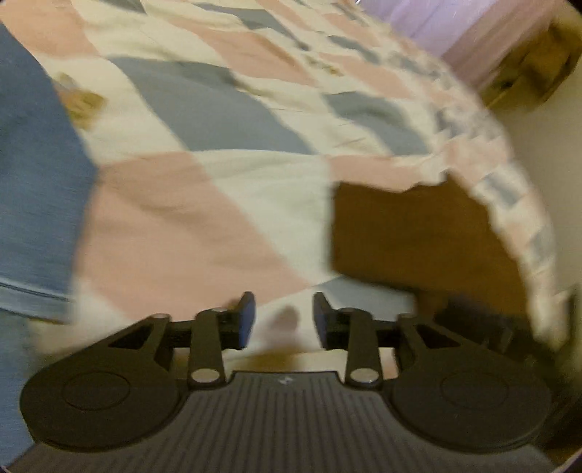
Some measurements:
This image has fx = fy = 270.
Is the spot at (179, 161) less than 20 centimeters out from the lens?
Yes
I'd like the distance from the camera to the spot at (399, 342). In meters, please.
0.083 meters
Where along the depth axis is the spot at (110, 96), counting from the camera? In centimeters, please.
14.8 centimeters
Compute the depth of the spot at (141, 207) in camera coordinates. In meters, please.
0.145 meters
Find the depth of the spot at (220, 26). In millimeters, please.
252 millimeters
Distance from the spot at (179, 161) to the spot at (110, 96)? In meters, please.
0.081 meters
